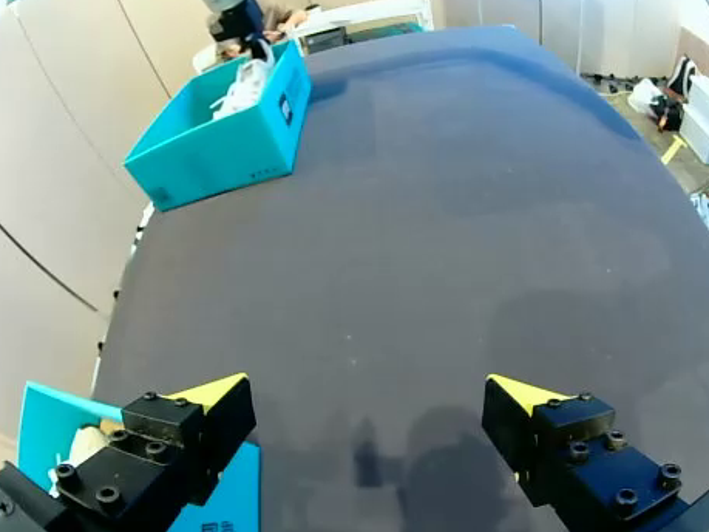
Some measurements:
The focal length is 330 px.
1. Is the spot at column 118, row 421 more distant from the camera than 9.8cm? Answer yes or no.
Yes
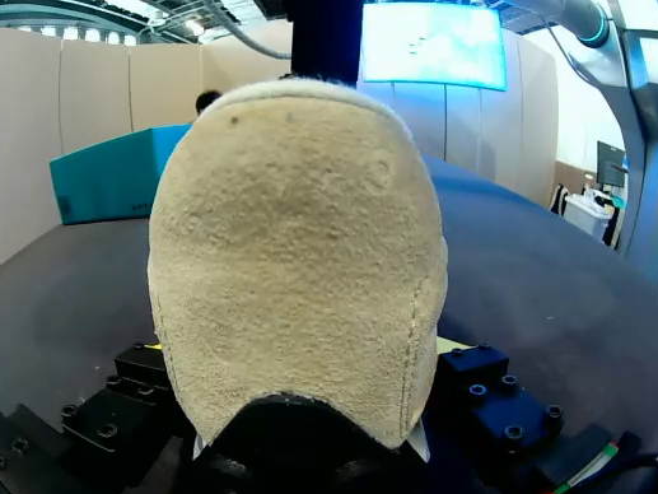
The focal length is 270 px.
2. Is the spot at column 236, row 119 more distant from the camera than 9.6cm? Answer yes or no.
No
